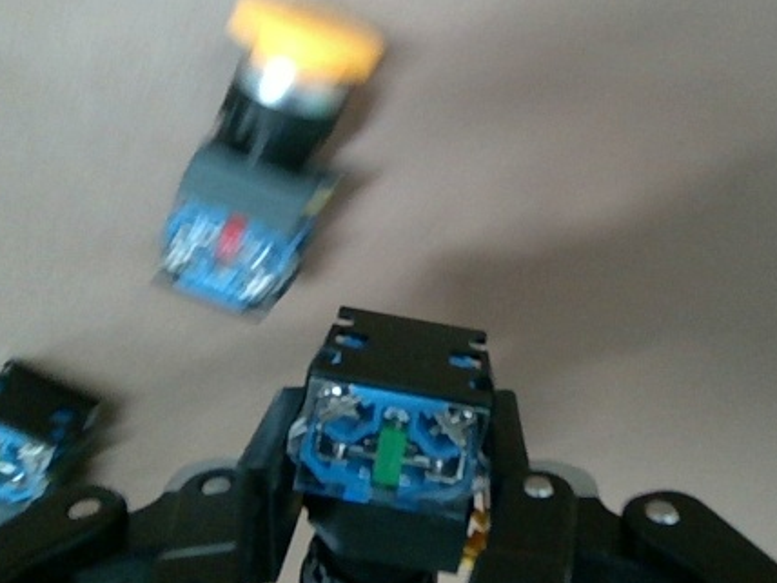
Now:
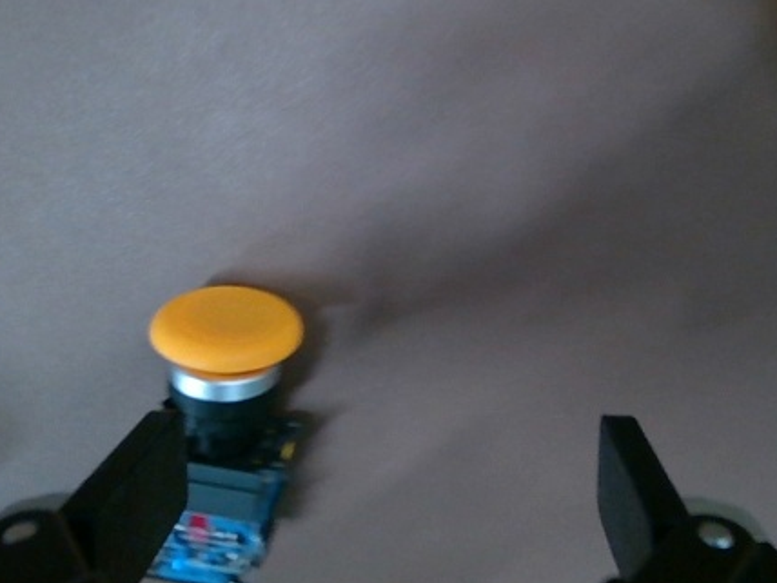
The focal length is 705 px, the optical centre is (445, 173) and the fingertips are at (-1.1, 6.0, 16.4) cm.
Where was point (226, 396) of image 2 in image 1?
[291, 106]
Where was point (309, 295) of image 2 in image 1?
[388, 33]
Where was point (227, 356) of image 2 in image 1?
[315, 49]
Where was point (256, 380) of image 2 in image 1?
[325, 96]
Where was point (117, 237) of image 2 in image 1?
out of view
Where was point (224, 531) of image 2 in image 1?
[259, 238]
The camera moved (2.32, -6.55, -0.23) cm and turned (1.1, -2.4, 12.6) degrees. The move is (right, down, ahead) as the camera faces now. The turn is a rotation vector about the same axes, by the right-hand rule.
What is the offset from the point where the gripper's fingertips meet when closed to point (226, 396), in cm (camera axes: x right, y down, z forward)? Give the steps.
Match in image 1: (291, 106)
Lens distortion: small
Without the rotation = (291, 106) rotated by (-1.1, 2.4, -12.6) degrees = (312, 152)
Shift in y = 152 − 396 = -244 px
Pixels from centre = 152 − 173 = -21 px
Depth = (focal length × move down − pixels from centre × move ahead) / shift = (705 × (-6.55) − (-21) × (-0.23)) / (-244) = (-4617.75 − 4.83) / (-244) = -4622.58 / (-244) = 18.9 cm
Right of the camera = (x − centre x) × depth / focal length = (226 − 445) × 18.9 / 705 = -5.9 cm
Down from the camera = (y − centre y) × depth / focal length = (396 − 173) × 18.9 / 705 = 6.0 cm
Offset = (right, down, depth) − fingertips = (-5.9, 6.0, 18.9) − (-1.1, 6.0, 16.4) = (-4.8, 0.0, 2.5) cm
Would closing now pinch that exact spot? no
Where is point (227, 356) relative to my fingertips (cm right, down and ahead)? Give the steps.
Match in image 1: (315, 49)
Lens distortion: small
Without the rotation = (315, 49) rotated by (-1.1, 2.4, -12.6) degrees = (323, 91)
Shift in y = 91 − 356 = -265 px
Pixels from centre = 91 − 173 = -82 px
Depth = (focal length × move down − pixels from centre × move ahead) / shift = (705 × (-6.55) − (-82) × (-0.23)) / (-265) = (-4617.75 − 18.86) / (-265) = -4636.61 / (-265) = 17.5 cm
Right of the camera = (x − centre x) × depth / focal length = (227 − 445) × 17.5 / 705 = -5.4 cm
Down from the camera = (y − centre y) × depth / focal length = (356 − 173) × 17.5 / 705 = 4.5 cm
Offset = (right, down, depth) − fingertips = (-5.4, 4.5, 17.5) − (-1.1, 6.0, 16.4) = (-4.3, -1.5, 1.1) cm
Would closing now pinch that exact spot? maybe
